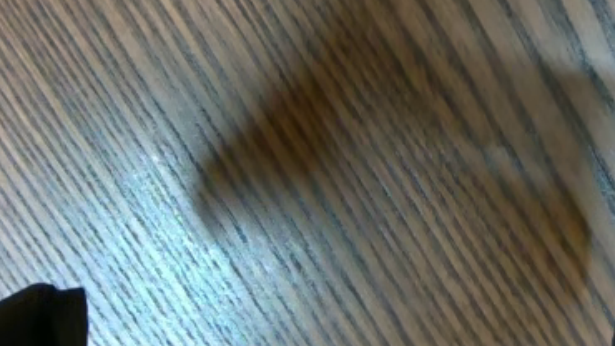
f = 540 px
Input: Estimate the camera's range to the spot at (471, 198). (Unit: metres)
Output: Its depth is about 0.110 metres.
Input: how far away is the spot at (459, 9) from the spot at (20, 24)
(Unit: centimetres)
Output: Looks like 9.4 centimetres.
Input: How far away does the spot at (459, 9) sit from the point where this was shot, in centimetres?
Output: It's 9.9 centimetres away.
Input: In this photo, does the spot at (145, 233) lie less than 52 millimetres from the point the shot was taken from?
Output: no
